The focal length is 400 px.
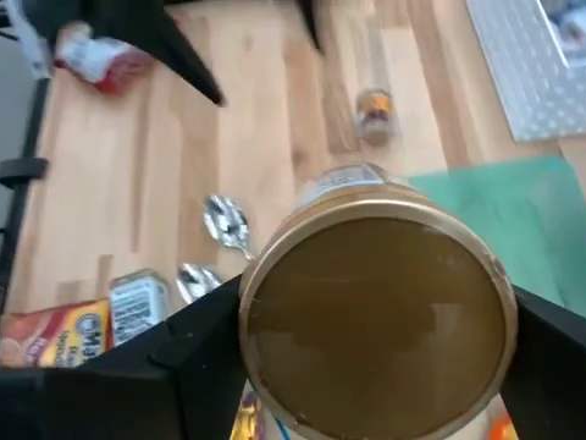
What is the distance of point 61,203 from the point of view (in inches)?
19.54

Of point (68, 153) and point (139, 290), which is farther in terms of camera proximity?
point (68, 153)

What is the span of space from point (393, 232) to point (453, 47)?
519mm

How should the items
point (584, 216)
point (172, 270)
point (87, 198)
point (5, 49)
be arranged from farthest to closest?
point (5, 49)
point (87, 198)
point (172, 270)
point (584, 216)

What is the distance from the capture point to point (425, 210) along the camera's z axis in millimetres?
76

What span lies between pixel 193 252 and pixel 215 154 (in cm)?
12.4

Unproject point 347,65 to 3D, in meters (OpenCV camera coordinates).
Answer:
(0.072, -0.202, 0.516)

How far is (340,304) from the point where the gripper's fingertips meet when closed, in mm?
29

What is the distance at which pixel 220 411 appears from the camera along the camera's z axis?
3.13 inches

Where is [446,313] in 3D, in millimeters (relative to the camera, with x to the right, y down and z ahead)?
(31, 19, 78)

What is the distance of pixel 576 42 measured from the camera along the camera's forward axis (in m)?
0.412

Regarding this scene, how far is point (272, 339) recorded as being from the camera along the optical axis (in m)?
0.083

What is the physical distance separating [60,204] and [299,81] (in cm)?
32.6

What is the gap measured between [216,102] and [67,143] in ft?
1.157

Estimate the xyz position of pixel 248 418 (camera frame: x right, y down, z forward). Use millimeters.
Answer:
(-39, 178, 361)

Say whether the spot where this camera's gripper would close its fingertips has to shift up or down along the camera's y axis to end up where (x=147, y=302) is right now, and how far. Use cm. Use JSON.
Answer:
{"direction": "down", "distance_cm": 5.8}

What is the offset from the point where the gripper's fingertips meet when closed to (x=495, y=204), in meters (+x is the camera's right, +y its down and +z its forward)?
(0.198, -0.036, 0.305)

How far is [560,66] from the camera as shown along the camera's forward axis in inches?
13.03

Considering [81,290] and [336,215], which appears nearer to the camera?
[336,215]

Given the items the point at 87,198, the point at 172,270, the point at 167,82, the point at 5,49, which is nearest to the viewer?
the point at 172,270

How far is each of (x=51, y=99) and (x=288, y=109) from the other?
12.73 inches

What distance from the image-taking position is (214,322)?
77 millimetres

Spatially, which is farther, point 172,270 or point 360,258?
point 172,270

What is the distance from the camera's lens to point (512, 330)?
78 millimetres

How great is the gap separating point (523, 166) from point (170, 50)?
35.0cm

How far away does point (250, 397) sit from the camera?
37.1 cm

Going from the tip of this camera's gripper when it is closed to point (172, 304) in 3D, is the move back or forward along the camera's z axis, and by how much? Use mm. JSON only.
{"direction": "forward", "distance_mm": 317}
